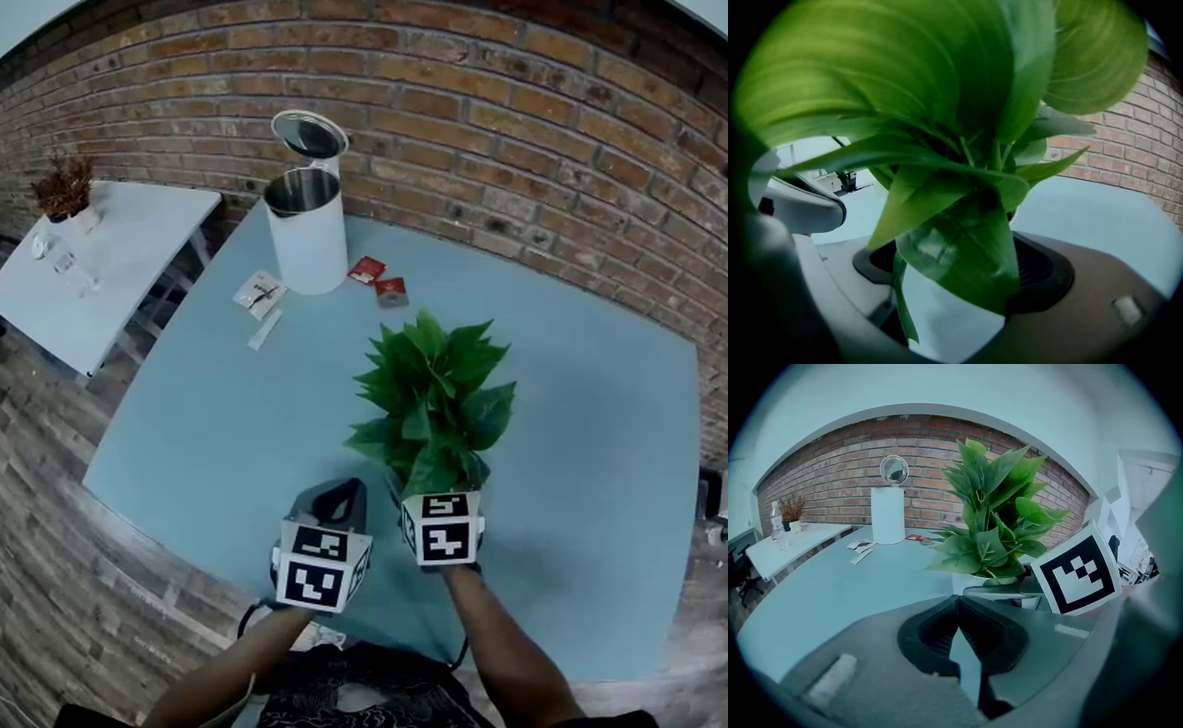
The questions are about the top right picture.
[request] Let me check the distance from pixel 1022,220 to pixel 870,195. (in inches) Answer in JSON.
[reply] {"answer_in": 18.9}
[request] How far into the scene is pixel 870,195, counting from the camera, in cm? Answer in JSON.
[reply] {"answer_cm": 34.1}
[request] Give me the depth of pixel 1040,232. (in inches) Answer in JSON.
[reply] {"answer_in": 5.6}
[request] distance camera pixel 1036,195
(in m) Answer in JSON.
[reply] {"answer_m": 0.251}
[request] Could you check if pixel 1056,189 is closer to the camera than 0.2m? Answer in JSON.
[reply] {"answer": false}
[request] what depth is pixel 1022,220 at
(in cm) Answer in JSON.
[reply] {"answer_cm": 18.0}
